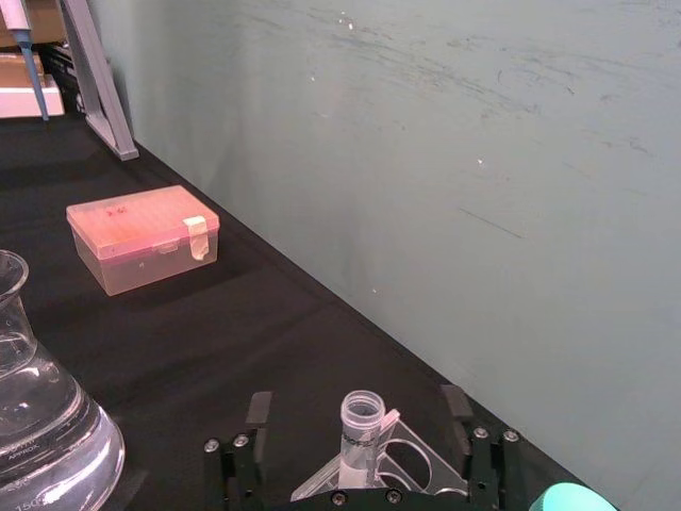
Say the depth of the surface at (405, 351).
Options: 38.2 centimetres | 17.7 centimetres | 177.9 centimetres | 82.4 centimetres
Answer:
38.2 centimetres
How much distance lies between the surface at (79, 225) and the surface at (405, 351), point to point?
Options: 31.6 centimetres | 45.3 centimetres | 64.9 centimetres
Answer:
31.6 centimetres
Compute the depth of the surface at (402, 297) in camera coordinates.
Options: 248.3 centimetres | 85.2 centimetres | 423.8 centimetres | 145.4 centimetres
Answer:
85.2 centimetres
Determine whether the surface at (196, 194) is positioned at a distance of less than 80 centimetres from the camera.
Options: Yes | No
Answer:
Yes
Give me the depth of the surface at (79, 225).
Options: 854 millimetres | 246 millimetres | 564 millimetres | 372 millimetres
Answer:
372 millimetres
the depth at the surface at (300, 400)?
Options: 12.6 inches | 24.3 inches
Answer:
12.6 inches
